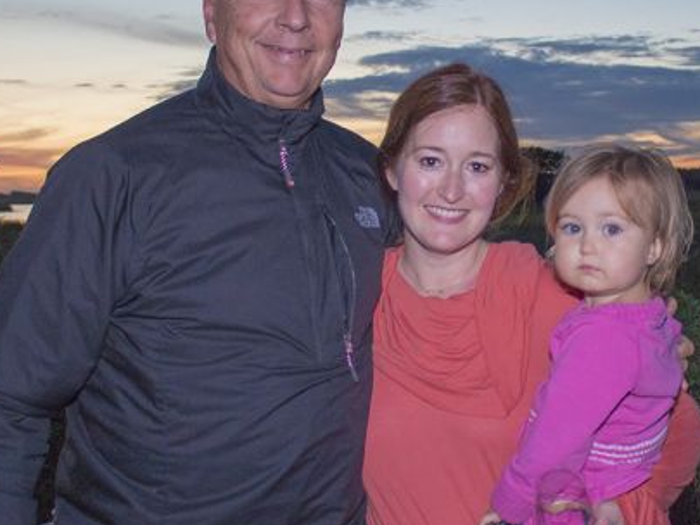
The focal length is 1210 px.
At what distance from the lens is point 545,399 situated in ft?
7.25

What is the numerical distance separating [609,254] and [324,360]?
608mm

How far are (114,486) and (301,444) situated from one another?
330 mm

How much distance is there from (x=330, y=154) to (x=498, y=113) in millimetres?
366

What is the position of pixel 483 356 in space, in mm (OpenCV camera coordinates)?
(253, 179, 2291)

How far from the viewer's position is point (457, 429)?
2267 mm

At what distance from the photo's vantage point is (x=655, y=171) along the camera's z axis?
7.92ft

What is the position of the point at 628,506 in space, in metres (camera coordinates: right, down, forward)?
(0.55, 0.49, 2.36)

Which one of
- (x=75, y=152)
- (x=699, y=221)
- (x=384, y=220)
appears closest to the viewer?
(x=75, y=152)

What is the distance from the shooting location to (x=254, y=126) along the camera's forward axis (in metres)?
2.27

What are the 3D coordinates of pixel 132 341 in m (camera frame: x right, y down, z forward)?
(-0.38, 0.14, 2.17)

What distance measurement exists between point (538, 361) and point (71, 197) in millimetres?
919

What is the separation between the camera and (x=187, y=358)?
215 centimetres

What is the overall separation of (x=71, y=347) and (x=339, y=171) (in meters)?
0.67

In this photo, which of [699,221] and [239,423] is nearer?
[239,423]

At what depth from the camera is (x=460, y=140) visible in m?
2.31

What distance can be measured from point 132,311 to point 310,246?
0.34 m

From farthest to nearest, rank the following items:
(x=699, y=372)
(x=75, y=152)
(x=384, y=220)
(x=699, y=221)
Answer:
(x=699, y=221) > (x=699, y=372) > (x=384, y=220) > (x=75, y=152)

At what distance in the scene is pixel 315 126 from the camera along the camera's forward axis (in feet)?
8.31

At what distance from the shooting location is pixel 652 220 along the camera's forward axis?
94.0 inches

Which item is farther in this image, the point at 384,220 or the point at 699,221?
the point at 699,221

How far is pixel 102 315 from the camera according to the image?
2102 millimetres

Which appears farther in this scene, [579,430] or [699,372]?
[699,372]
